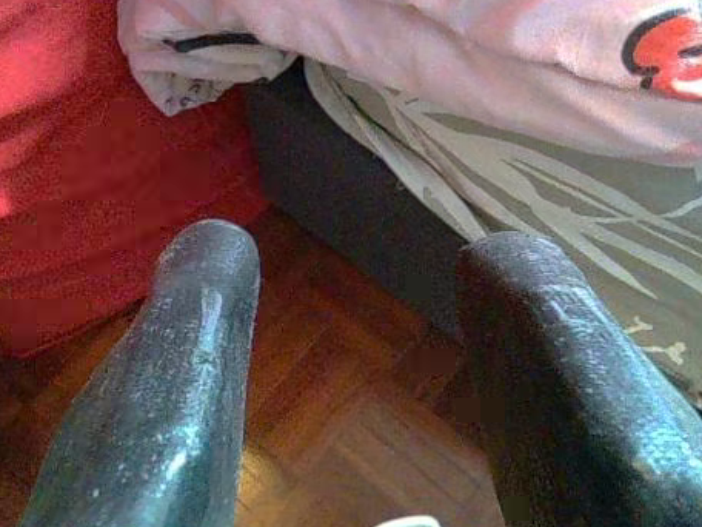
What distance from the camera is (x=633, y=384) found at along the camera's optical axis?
0.208 ft

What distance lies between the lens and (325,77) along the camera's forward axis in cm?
43.7

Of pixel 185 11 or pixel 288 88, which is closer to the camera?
pixel 185 11

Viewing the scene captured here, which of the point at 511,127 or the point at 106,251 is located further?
the point at 106,251

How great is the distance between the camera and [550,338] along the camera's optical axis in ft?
0.234

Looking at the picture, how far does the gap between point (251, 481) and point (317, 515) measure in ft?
0.223

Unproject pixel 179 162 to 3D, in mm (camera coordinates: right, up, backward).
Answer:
(-155, 90, -541)

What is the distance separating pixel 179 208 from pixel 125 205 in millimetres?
59

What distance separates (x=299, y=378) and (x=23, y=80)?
368 mm

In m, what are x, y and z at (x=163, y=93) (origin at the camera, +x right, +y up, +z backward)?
(-0.150, 0.136, -0.477)

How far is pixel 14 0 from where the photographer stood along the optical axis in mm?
350

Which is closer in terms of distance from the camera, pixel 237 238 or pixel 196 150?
pixel 237 238

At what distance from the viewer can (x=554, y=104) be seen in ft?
0.879

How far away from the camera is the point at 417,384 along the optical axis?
0.619 meters

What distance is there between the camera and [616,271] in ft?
1.180

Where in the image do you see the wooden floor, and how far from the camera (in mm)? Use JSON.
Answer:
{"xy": [340, 424], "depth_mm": 602}

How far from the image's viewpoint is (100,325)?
2.050 ft

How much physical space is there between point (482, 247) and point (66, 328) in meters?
0.573
